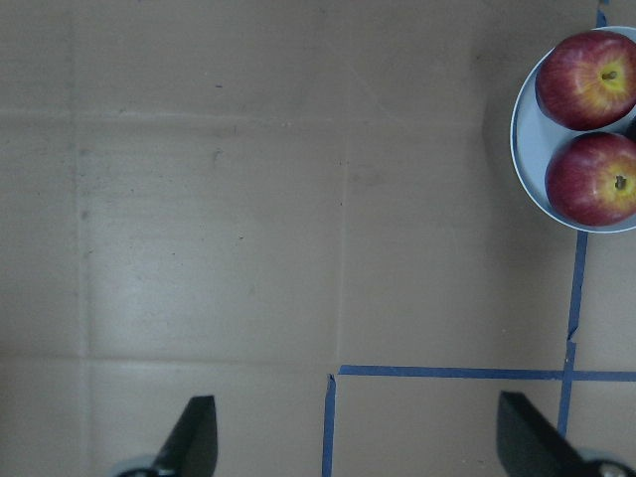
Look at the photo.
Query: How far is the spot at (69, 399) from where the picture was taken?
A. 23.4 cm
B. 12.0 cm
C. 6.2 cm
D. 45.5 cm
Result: D
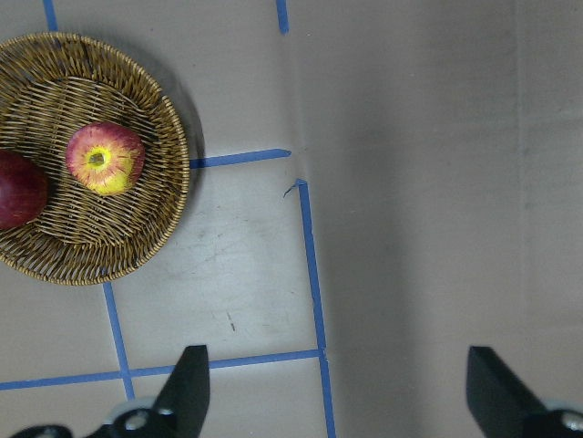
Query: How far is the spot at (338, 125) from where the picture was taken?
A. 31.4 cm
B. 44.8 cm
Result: B
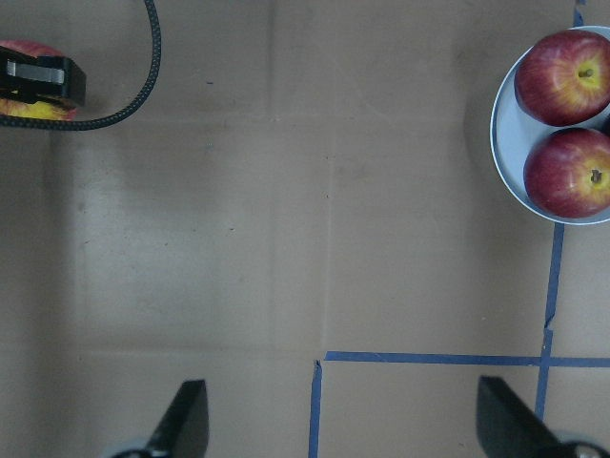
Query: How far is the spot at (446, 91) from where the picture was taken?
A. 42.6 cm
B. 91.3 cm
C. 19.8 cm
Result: A
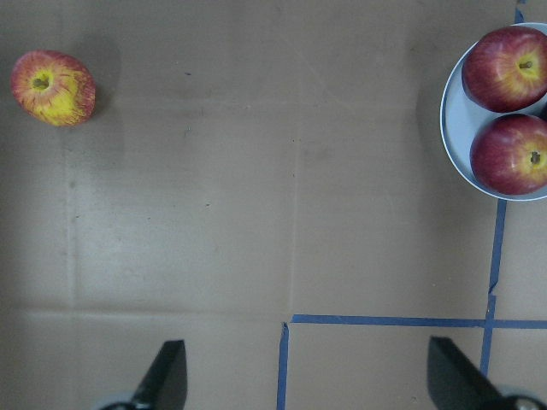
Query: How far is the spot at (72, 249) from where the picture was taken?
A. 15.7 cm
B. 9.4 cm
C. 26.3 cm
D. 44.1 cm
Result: D
